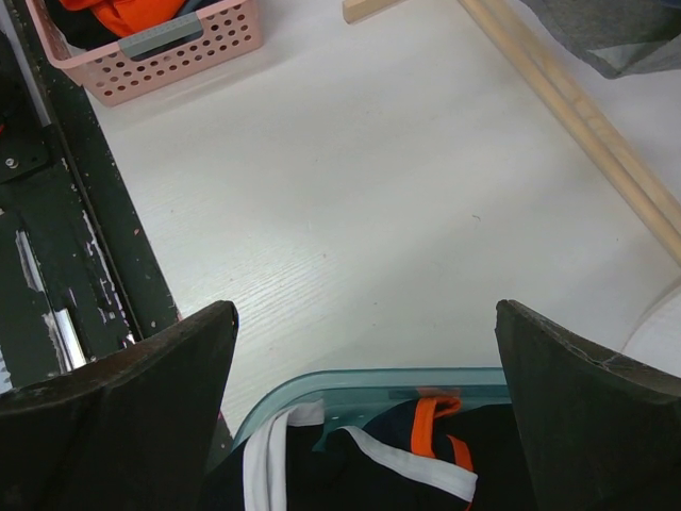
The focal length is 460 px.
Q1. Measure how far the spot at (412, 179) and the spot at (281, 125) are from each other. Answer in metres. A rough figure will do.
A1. 0.16

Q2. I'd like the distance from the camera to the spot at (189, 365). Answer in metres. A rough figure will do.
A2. 0.11

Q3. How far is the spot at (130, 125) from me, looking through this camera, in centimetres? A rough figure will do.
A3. 52

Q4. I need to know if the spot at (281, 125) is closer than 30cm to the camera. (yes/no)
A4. no

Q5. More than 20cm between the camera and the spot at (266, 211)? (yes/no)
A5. yes

